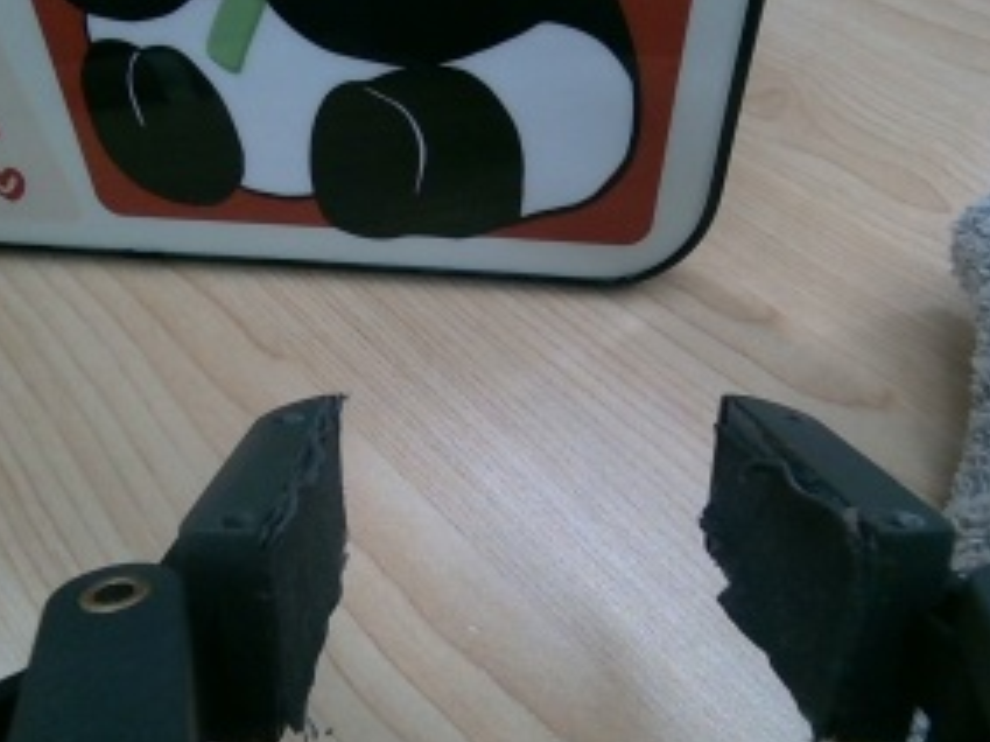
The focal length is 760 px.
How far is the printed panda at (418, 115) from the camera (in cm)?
18.1
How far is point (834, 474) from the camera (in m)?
0.076
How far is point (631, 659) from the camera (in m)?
0.159
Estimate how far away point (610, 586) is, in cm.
16.6
